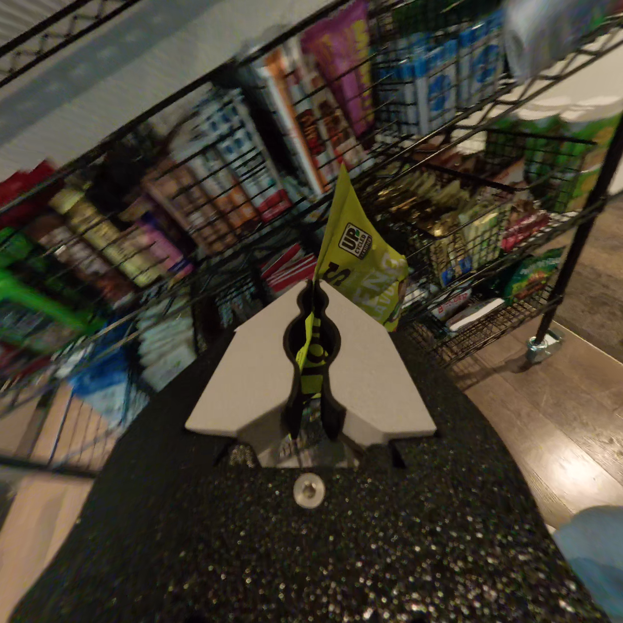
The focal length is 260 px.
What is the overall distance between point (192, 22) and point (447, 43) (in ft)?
1.687

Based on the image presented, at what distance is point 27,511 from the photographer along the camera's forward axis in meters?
1.561

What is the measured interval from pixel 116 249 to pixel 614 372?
4.884 ft

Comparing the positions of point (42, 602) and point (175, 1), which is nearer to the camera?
point (42, 602)

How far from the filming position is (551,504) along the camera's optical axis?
2.614 feet

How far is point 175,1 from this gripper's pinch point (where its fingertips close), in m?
0.697

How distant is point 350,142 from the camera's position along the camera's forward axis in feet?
1.058

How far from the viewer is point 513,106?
34.4cm

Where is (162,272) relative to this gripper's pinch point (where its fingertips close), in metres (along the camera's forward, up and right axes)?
(0.183, 0.036, -0.192)

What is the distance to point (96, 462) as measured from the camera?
1.771 feet

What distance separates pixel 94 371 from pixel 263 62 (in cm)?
63.6

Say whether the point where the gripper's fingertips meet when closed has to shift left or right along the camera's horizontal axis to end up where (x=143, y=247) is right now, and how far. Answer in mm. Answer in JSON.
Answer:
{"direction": "left", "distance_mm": 198}

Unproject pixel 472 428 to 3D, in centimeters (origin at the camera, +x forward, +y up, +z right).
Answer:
(6.5, -2.9, 4.0)

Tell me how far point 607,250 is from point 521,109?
1.185m

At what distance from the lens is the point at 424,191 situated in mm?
568

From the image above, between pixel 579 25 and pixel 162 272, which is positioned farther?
pixel 162 272

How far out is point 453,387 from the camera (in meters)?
0.076

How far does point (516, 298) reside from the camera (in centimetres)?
67.6

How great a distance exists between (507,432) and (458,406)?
1175mm

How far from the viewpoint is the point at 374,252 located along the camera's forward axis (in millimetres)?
166

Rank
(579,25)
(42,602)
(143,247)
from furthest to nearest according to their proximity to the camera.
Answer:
(143,247), (579,25), (42,602)

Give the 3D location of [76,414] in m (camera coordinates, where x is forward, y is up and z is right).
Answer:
(1.877, -0.737, -1.690)

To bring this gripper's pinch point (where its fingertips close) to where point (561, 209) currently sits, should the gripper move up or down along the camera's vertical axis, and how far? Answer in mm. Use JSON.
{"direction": "up", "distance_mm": 198}

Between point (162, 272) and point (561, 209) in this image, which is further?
point (561, 209)

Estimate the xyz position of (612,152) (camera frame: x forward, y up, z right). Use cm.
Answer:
(48.1, 29.2, 55.4)

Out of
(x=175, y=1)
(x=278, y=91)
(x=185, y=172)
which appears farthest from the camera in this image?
(x=175, y=1)

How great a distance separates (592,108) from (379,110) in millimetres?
407
